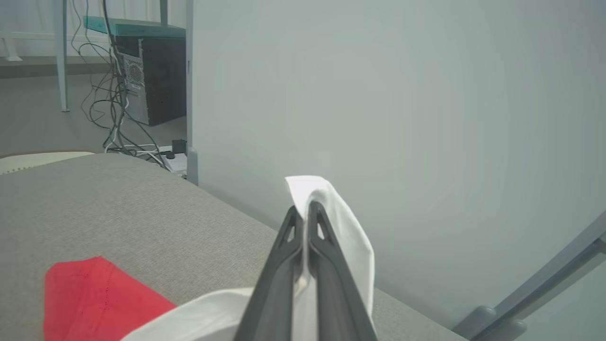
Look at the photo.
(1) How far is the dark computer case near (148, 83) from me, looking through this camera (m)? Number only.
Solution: 0.92
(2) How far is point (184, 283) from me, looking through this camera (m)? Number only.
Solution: 0.26
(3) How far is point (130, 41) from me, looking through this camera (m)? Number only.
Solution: 0.84
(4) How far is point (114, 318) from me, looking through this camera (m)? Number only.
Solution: 0.20
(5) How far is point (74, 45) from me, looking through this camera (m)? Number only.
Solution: 1.21
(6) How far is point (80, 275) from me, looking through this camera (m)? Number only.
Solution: 0.22
